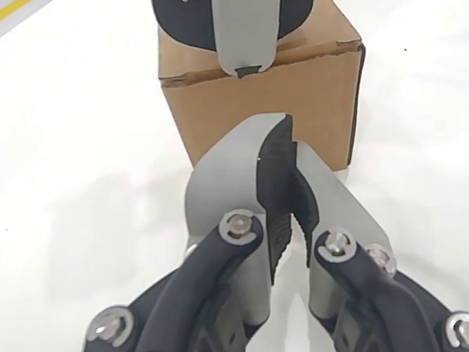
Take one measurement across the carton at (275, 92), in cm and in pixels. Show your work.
Actual size ≈ 8.7 cm
Edges: (177, 126), (362, 62)
Size in the image = √((362 − 177)² + (126 − 62)²) = 196 px
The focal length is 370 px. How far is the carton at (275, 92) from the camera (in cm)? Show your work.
Depth = focal length × actual size / size in the image = 370 × 8.7 / 196 = 16.4 cm
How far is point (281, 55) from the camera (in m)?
0.151
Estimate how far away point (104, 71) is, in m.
0.281
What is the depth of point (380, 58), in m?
0.276
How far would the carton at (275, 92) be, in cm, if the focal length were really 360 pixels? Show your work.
Depth = focal length × actual size / size in the image = 360 × 8.7 / 196 = 16.0 cm
